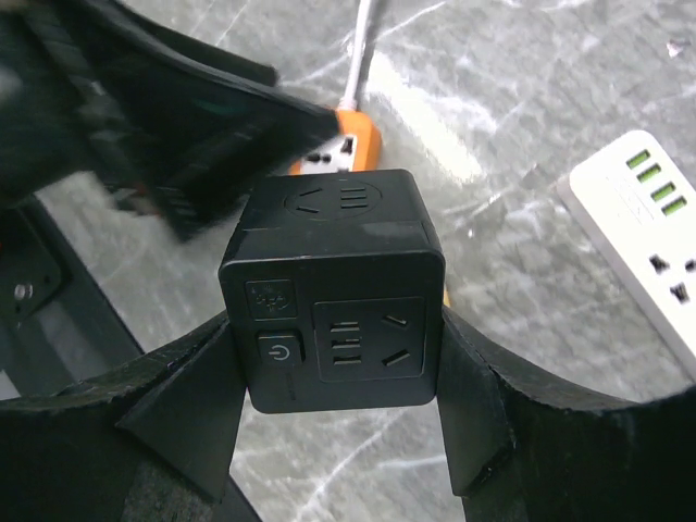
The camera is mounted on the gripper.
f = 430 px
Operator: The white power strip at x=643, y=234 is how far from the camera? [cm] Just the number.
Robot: 23
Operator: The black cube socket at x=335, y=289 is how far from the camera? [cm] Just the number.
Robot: 11
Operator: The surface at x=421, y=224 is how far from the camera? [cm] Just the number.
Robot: 12
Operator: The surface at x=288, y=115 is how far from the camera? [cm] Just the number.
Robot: 18
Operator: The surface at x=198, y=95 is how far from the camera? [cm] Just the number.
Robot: 15
